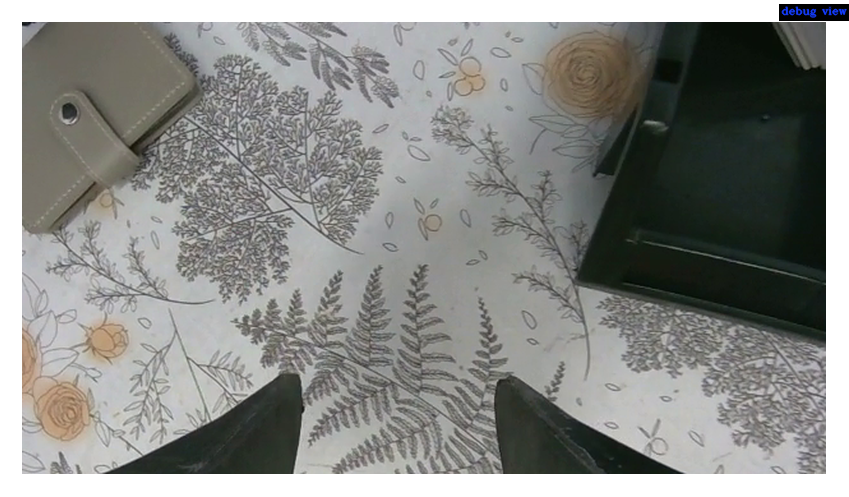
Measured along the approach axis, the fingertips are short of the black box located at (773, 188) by 10.4 cm.
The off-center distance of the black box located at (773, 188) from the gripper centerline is 15.4 cm to the right.
